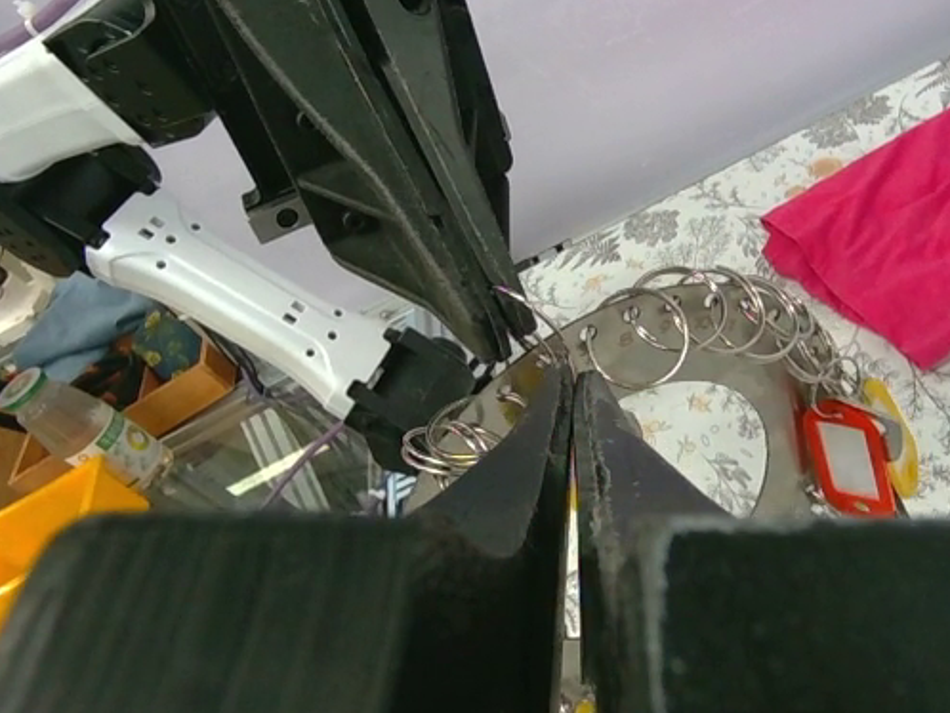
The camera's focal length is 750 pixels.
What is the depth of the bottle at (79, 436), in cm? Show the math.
Real size ≈ 6.2 cm
Edges: (67, 460), (98, 401)
Apparent size = sqrt((98 - 67)^2 + (460 - 401)^2) = 67 px
Distance = focal length * real size / apparent size = 750 * 6.2 / 67 = 69.4 cm
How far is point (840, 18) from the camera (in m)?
0.77
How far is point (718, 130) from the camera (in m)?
0.82
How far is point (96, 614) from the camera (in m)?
0.03
